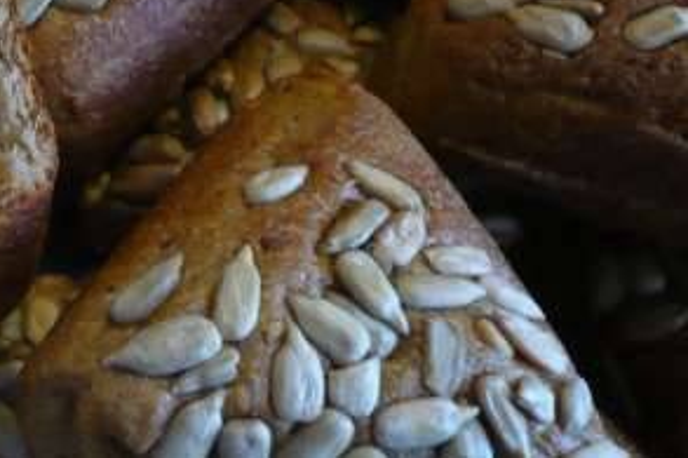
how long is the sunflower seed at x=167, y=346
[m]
0.01 meters

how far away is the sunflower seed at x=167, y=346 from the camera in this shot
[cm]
24 centimeters

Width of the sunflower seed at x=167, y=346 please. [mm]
5 millimeters

